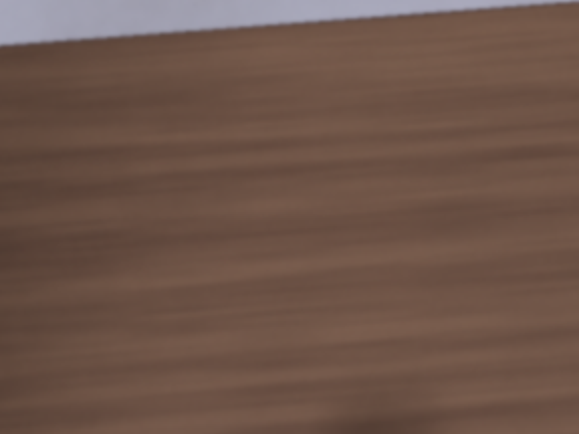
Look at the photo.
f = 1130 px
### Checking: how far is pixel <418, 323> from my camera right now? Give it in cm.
25 cm

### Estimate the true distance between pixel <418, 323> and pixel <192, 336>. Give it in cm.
5 cm

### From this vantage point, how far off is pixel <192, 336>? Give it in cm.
25 cm

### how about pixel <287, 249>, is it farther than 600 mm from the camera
No

